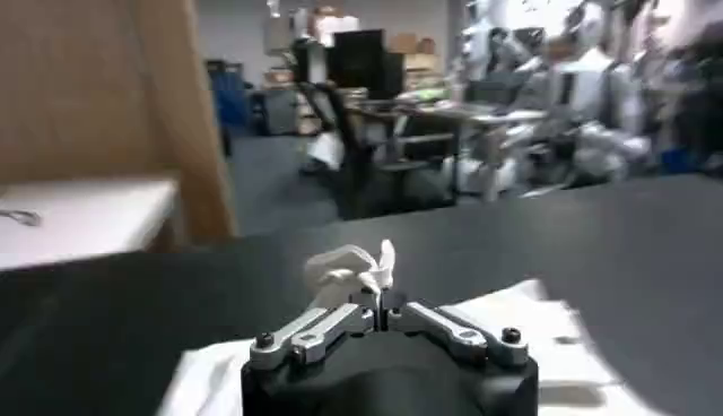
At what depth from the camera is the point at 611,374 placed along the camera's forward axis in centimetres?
31.7

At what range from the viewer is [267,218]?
3018 millimetres

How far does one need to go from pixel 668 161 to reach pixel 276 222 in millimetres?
3535

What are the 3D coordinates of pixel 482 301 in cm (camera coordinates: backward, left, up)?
(-42.2, -14.1, -10.6)

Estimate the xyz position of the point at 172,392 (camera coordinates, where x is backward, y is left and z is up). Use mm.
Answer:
(-325, 164, -162)

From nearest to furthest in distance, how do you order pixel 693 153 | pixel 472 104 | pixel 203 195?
pixel 203 195 < pixel 472 104 < pixel 693 153

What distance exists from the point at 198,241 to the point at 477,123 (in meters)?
1.30

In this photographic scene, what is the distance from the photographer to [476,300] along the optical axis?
0.42m

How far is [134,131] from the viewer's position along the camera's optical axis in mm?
1245

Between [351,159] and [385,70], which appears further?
[385,70]

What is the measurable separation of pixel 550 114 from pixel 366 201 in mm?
1170

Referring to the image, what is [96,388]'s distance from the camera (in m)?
0.33

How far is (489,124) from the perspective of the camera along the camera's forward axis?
1699mm

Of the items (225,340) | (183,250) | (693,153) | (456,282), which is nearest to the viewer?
(225,340)

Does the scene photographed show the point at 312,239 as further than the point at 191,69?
No

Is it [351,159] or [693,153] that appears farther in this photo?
[693,153]

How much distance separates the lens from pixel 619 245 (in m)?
0.52

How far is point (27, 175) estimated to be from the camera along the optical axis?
117.9cm

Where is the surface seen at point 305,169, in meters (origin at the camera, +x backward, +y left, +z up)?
(-4.370, 0.623, 0.457)

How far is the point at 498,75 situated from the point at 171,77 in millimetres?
1754

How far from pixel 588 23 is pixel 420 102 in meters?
0.95

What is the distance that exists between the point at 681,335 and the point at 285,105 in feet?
21.35

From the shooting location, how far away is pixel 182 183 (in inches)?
46.10
